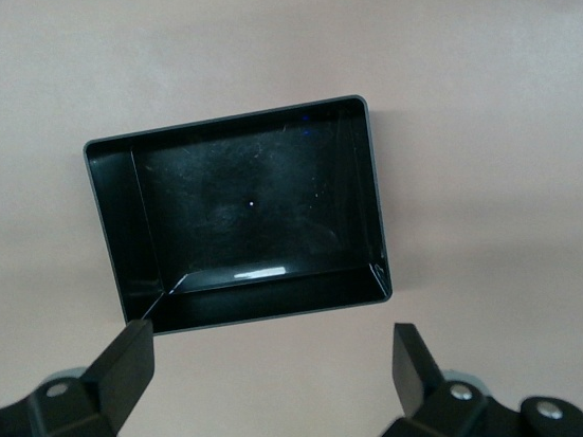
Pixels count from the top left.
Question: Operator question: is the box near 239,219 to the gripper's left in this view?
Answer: yes

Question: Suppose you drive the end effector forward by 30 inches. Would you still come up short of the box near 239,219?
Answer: no

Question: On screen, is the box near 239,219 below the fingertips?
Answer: no

